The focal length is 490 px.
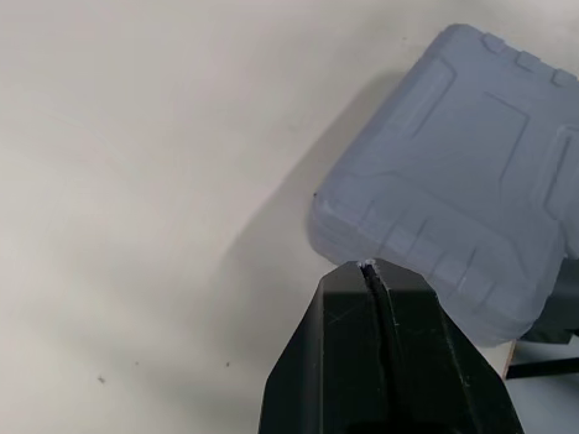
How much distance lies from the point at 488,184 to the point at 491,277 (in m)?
0.054

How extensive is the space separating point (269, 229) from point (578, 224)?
15.7cm

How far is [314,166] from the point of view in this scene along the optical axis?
274 millimetres

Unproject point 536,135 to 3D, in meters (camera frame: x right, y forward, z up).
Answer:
(0.140, 0.270, 0.047)

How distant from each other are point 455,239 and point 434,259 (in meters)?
0.014

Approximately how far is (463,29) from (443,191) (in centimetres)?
14.4

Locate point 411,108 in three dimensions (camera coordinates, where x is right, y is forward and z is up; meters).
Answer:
(0.067, 0.267, 0.060)

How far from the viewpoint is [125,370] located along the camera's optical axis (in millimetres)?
196

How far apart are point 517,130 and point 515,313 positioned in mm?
116

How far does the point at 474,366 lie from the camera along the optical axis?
0.063 metres

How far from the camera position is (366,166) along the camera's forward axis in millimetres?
238

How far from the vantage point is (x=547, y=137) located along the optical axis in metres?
0.270

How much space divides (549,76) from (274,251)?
216 millimetres

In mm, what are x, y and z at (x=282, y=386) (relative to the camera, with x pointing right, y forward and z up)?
(-1, 64, -23)

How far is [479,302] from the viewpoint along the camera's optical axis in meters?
0.208

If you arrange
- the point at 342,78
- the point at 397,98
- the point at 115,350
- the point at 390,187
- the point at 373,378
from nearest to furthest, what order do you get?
the point at 373,378, the point at 115,350, the point at 390,187, the point at 397,98, the point at 342,78

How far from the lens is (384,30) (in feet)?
1.182

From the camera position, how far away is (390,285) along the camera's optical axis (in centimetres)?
7.6

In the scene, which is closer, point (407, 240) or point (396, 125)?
point (407, 240)

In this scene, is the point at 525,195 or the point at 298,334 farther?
the point at 525,195

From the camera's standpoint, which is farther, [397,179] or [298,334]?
[397,179]

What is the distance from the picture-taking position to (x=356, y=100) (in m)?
0.311

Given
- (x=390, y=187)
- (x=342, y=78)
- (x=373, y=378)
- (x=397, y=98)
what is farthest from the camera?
(x=342, y=78)
